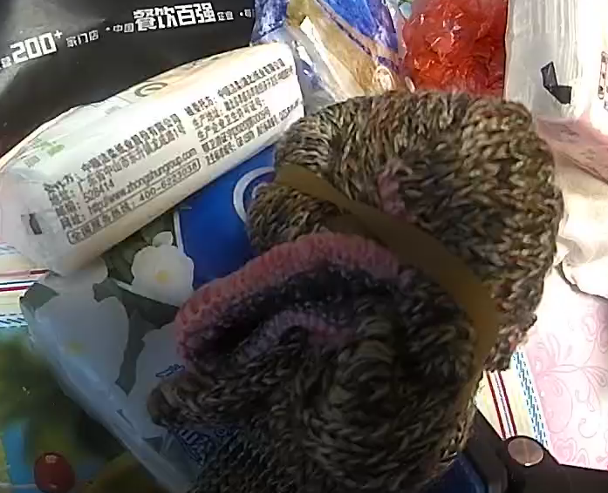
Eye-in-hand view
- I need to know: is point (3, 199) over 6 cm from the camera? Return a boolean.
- true
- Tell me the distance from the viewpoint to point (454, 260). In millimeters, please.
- around 63 mm
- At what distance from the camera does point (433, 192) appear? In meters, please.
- around 0.063 m
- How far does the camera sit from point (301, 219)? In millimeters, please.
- around 70 mm
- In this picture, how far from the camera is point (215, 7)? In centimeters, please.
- around 12.6 cm
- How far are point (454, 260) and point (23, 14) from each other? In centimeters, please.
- around 10.3 cm
